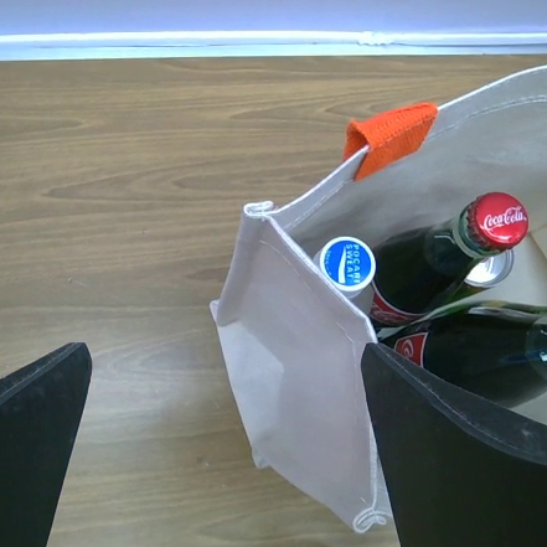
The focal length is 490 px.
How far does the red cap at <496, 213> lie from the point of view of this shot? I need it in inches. 8.7 in
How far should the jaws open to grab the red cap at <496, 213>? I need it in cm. 2.7 cm
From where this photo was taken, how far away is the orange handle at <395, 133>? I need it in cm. 21.0 cm
